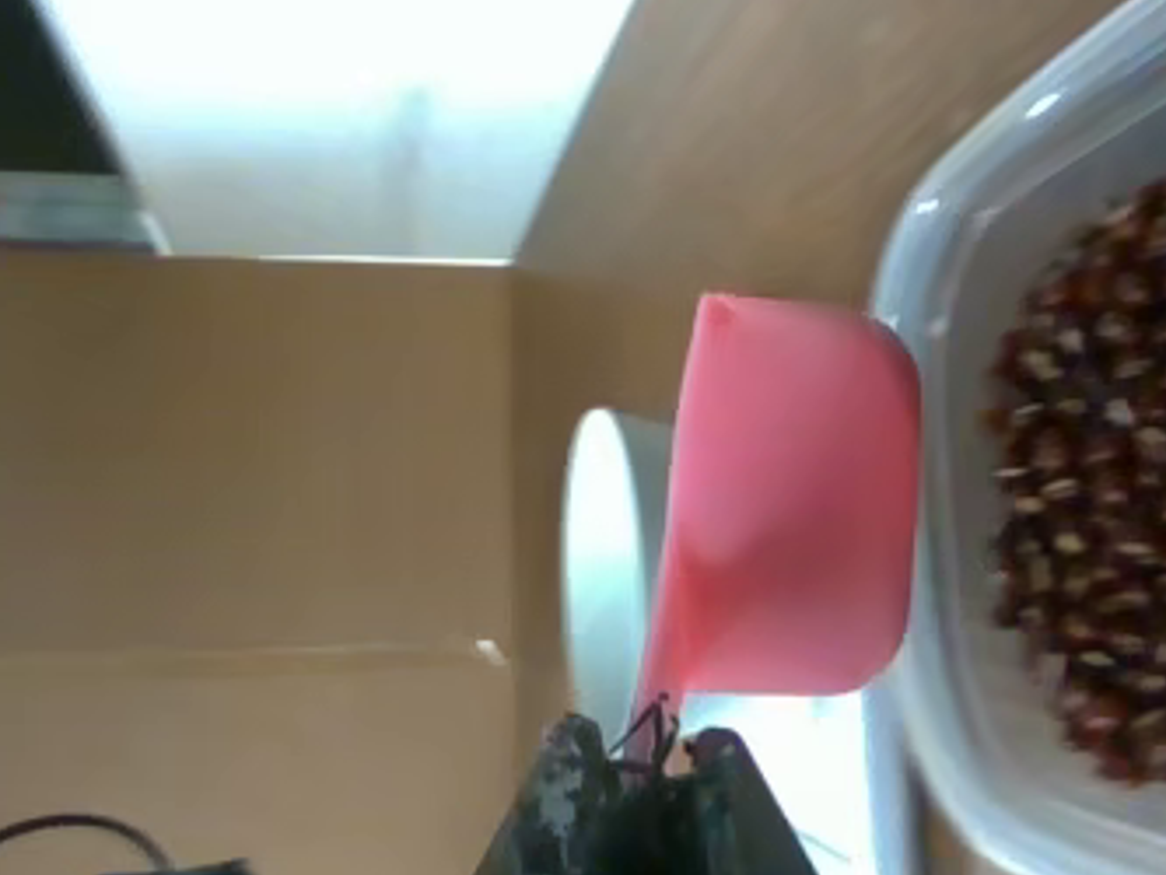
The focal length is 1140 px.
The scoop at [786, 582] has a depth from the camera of 10.4 cm.
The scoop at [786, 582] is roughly 2.3 cm across.
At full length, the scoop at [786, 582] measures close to 3.8 cm.
